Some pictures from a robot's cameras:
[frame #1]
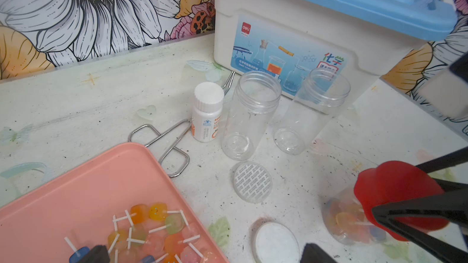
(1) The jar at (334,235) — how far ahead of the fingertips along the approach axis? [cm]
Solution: 11.8
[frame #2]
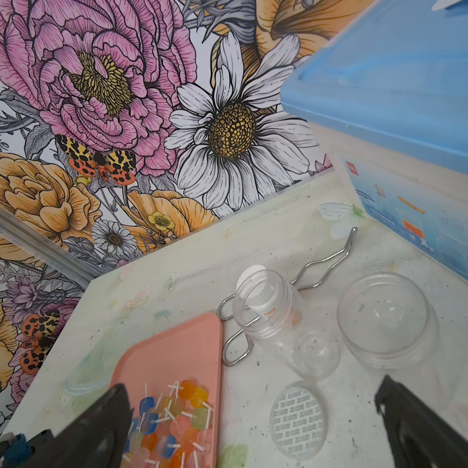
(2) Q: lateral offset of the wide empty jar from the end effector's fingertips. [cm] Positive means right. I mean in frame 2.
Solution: 7.5
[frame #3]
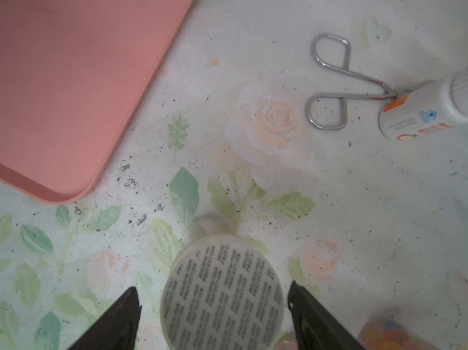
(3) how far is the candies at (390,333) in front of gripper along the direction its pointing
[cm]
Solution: 5.2
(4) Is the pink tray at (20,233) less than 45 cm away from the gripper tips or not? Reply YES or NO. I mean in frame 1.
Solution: YES
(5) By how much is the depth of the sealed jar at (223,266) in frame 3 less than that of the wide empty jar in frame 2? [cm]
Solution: 6.0
